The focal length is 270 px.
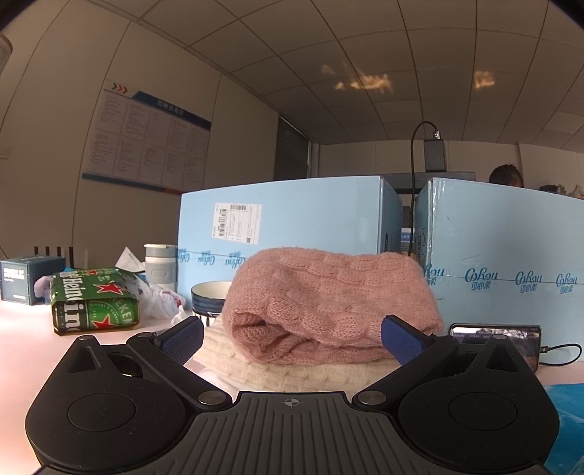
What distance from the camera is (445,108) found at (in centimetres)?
261.3

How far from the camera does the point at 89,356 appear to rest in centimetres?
7.4

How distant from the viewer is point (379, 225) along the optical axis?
0.374 m

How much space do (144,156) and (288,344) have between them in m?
2.099

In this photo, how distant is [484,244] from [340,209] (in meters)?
0.225

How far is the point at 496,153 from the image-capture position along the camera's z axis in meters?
3.071

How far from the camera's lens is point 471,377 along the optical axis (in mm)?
60

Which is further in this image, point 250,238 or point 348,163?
point 348,163

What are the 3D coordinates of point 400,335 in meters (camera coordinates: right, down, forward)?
(0.050, 0.039, 0.117)

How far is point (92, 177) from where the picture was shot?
1.441 metres

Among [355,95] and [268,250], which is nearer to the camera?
[268,250]

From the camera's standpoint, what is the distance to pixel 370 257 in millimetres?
289

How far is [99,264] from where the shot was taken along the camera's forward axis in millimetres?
1550

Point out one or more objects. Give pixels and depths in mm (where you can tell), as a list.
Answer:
- light blue box (292, 216): 451 mm
- folded pink sweater (328, 303): 226 mm
- striped blue bowl (208, 300): 434 mm
- crumpled white plastic bag (160, 299): 525 mm
- green beer carton (95, 299): 358 mm
- phone (511, 335)

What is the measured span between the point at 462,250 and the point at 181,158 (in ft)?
7.536

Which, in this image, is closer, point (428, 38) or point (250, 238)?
point (250, 238)

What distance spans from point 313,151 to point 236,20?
2878 mm

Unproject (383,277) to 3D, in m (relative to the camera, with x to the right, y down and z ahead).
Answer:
(0.092, 0.026, 0.267)
